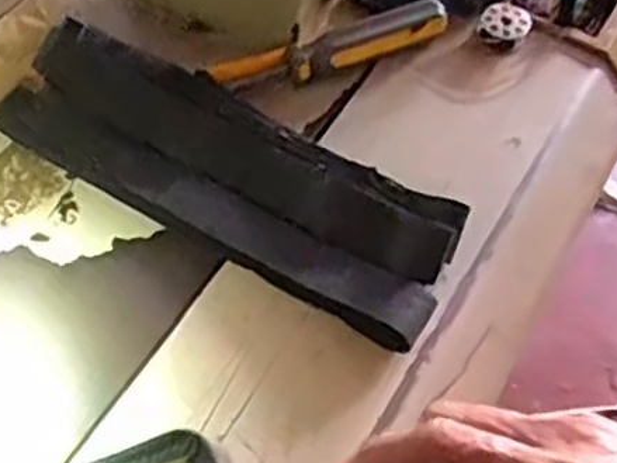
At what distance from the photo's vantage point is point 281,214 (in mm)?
397

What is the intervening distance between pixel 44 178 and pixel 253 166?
9.8 centimetres

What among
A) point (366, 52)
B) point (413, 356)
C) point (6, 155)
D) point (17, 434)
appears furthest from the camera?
point (366, 52)

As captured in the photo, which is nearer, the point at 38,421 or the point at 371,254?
the point at 38,421

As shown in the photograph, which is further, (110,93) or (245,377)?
(110,93)

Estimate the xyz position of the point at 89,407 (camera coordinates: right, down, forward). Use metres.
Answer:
(-0.088, 0.070, 0.347)

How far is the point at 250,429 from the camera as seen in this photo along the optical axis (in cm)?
34.5

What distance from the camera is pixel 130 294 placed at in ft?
1.25

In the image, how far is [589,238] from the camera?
136.2 cm

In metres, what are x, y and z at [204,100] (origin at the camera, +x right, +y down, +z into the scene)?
(-0.050, -0.062, 0.422)

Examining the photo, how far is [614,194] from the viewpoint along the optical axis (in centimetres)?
141.7

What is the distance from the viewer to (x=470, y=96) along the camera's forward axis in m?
0.46

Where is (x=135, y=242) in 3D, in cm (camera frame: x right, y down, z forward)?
(-7.8, 0.5, 39.3)

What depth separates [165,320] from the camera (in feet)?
1.23

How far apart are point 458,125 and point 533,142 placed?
0.129 ft

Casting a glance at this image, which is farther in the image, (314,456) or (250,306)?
(250,306)

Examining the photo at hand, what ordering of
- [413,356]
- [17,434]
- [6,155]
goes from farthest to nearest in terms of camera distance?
[6,155] → [413,356] → [17,434]

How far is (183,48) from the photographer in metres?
0.47

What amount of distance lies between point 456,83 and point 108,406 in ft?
0.80

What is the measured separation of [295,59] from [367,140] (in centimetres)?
5.9

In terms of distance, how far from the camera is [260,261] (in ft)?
1.25

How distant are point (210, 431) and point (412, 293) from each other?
0.330 ft

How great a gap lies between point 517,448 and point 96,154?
0.775 feet
